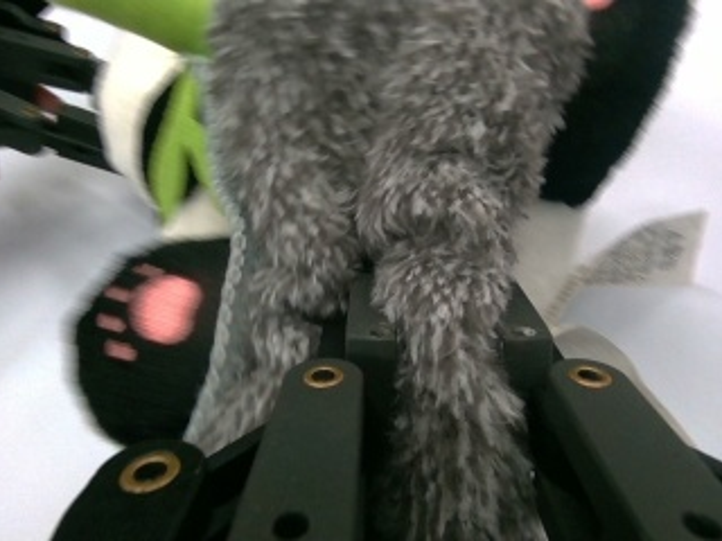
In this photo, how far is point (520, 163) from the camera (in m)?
0.086

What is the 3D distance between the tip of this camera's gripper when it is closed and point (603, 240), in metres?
0.115

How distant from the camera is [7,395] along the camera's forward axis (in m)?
0.263

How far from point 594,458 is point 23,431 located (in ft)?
0.913

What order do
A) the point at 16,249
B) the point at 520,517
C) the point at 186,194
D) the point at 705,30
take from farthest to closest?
the point at 16,249 → the point at 705,30 → the point at 186,194 → the point at 520,517

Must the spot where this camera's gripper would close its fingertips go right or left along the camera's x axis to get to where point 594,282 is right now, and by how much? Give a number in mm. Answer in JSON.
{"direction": "right", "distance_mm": 74}

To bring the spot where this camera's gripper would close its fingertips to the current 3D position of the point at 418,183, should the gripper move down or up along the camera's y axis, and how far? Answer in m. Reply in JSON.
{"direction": "up", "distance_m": 0.021}

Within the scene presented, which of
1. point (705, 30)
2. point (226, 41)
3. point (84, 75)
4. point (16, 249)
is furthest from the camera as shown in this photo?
point (16, 249)

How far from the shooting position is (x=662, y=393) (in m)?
0.161

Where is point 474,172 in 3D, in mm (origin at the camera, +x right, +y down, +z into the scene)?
(20, -17, 84)

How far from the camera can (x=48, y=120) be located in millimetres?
218

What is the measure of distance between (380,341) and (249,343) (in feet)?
0.100

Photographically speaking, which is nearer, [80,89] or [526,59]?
[526,59]

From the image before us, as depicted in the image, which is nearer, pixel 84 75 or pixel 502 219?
pixel 502 219

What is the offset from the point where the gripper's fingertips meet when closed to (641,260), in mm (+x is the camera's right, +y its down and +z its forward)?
(88, -10, 62)

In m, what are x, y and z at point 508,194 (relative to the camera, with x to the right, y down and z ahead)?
(0.027, -0.014, 0.086)

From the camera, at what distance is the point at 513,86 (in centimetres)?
8.3

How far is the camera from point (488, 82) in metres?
0.083

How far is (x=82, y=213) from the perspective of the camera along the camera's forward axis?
30.8 centimetres

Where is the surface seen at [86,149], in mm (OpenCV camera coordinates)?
(-125, -55, 230)

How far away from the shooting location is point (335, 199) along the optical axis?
3.59 inches

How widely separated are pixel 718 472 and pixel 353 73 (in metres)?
0.083

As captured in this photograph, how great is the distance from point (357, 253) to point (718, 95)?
7.86 inches

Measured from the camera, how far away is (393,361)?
7.7cm

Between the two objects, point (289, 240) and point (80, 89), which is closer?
point (289, 240)

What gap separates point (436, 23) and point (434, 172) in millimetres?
27

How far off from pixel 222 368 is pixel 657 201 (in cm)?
18.0
